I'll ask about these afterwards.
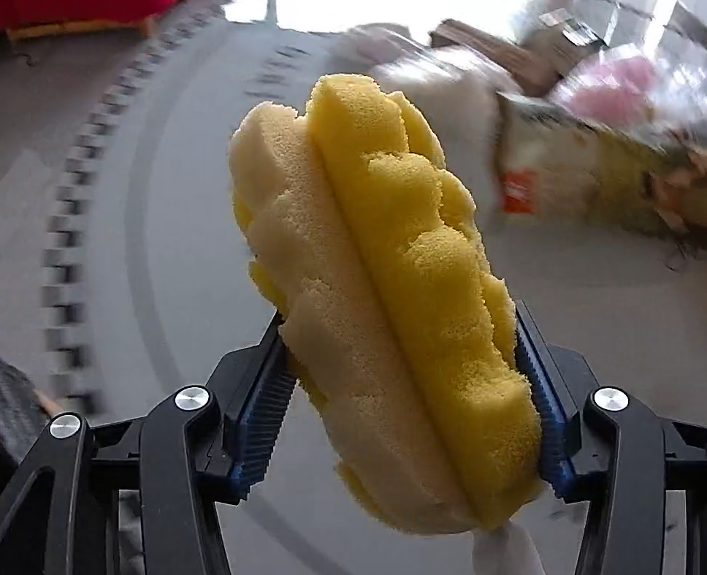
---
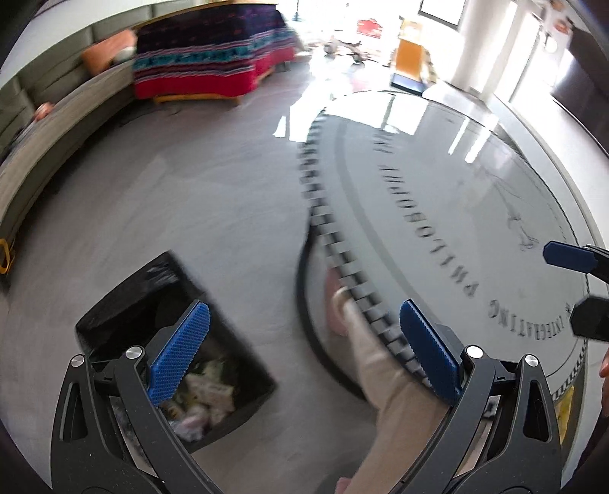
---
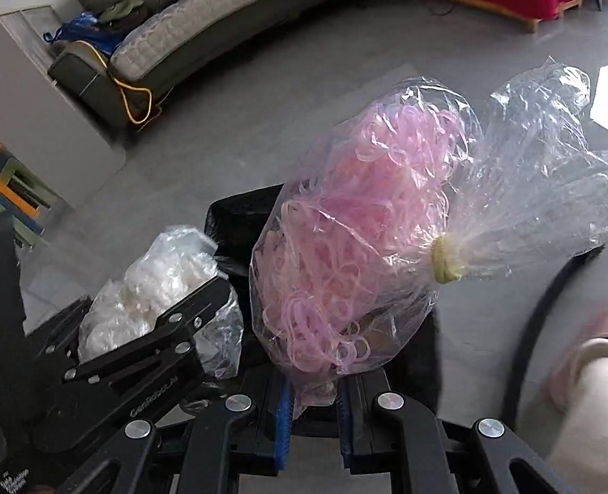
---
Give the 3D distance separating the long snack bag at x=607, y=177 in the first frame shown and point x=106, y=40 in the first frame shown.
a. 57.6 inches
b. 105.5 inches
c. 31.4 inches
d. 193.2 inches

a. 57.6 inches

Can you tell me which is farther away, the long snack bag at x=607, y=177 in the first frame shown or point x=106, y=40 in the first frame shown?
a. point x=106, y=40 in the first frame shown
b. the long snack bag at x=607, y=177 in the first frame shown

a. point x=106, y=40 in the first frame shown

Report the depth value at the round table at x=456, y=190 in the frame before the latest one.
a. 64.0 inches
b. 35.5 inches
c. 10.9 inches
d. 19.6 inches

c. 10.9 inches

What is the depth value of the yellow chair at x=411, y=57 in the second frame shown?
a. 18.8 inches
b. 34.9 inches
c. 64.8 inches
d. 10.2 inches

c. 64.8 inches

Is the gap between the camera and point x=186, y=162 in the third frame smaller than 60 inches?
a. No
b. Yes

b. Yes

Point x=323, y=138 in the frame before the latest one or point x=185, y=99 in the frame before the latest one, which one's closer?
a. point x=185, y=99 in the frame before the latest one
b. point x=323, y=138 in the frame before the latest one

b. point x=323, y=138 in the frame before the latest one

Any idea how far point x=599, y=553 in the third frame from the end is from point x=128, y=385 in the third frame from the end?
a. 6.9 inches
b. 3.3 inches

a. 6.9 inches

